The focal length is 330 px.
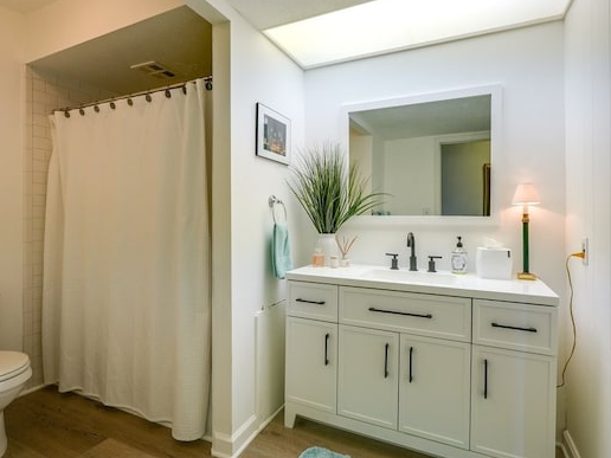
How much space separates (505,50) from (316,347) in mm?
1998

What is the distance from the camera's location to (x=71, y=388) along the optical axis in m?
2.23

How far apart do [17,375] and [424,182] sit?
2.46 meters

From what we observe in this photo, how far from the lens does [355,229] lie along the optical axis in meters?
2.24

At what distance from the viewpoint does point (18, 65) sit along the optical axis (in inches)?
86.8

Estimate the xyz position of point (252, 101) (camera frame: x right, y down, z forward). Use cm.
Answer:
(-29, -71, 181)

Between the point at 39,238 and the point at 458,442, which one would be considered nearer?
the point at 458,442

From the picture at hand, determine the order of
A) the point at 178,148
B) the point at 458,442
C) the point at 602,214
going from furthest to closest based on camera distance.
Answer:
the point at 178,148
the point at 458,442
the point at 602,214

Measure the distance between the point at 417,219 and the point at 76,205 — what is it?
2.23 metres

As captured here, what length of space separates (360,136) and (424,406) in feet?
5.33

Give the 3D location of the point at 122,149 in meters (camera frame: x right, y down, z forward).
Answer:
(-1.12, -0.49, 2.00)

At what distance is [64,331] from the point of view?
2.22 metres

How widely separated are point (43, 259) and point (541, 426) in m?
3.08

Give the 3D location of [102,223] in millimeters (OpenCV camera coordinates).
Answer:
(-1281, -41, 2083)

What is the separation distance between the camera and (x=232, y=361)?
1.70m

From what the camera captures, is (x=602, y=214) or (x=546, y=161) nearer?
(x=602, y=214)

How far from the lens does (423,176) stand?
2072mm

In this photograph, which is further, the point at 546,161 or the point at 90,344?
the point at 90,344

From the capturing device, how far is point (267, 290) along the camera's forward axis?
6.58 ft

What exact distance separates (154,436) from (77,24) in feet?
8.04

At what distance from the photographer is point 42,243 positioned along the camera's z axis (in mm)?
2369

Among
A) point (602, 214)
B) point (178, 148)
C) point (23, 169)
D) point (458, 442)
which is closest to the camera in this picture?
point (602, 214)

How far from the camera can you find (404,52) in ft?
6.81
